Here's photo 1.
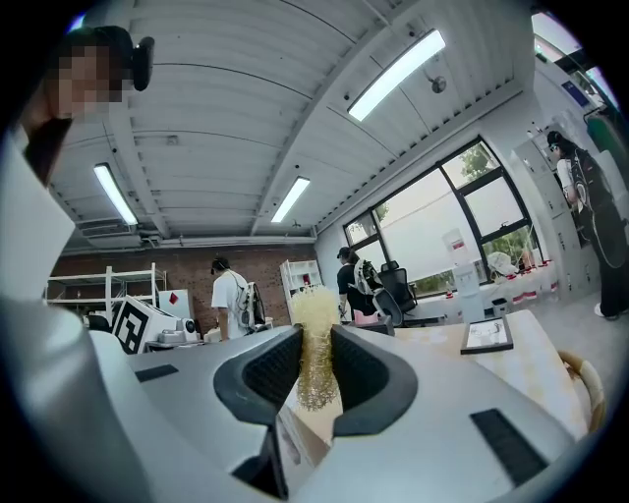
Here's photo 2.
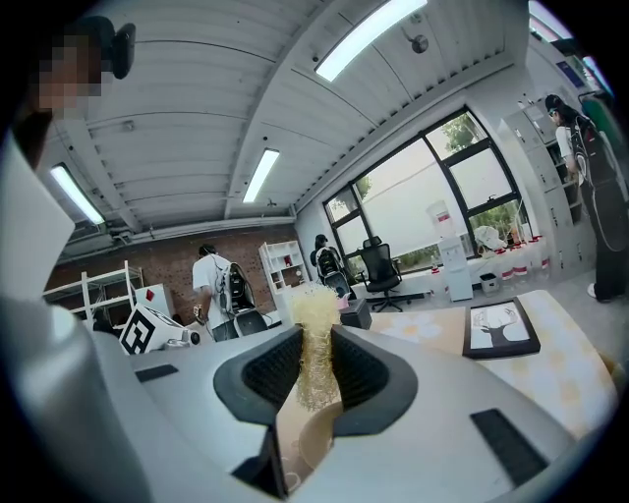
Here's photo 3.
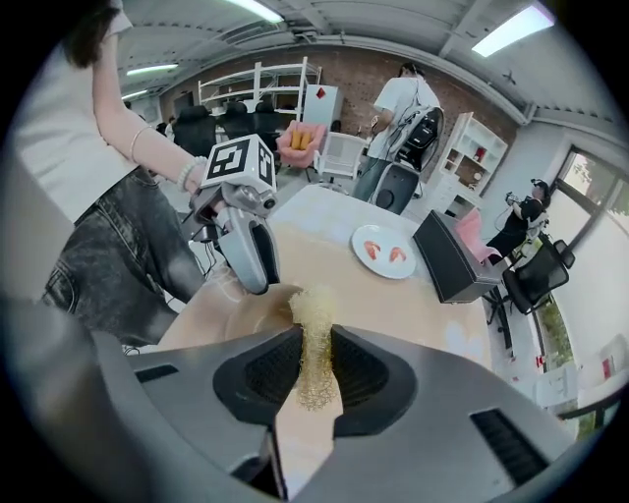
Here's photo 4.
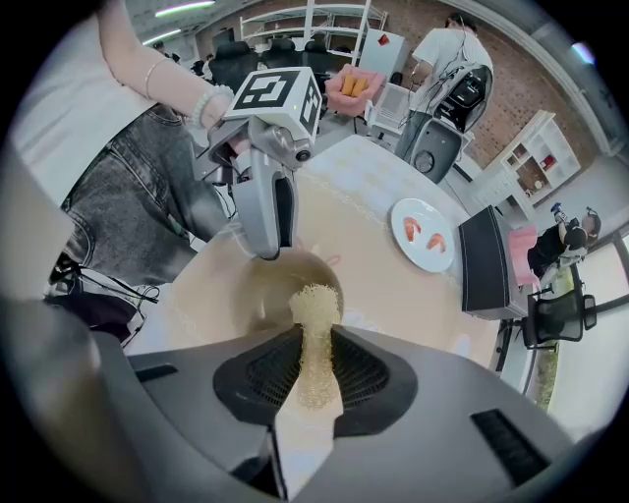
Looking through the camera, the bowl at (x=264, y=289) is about 0.6 feet away.
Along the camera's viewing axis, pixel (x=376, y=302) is 0.7 feet out.
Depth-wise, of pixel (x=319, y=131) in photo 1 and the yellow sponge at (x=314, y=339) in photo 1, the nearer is the yellow sponge at (x=314, y=339) in photo 1.
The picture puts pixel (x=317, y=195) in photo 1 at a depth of 10.3 feet.
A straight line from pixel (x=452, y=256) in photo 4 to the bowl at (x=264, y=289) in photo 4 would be 1.1 feet long.
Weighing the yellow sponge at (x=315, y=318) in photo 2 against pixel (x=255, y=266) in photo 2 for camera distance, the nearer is the yellow sponge at (x=315, y=318) in photo 2.
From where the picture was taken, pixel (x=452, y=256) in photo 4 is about 0.8 feet away.
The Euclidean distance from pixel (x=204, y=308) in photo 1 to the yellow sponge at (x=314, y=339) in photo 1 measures 12.2 feet.
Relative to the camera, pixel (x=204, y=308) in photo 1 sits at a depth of 8.7 feet.
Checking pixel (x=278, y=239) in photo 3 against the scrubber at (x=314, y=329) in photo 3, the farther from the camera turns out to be pixel (x=278, y=239) in photo 3.
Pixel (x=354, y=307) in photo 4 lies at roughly 0.6 feet from the camera.
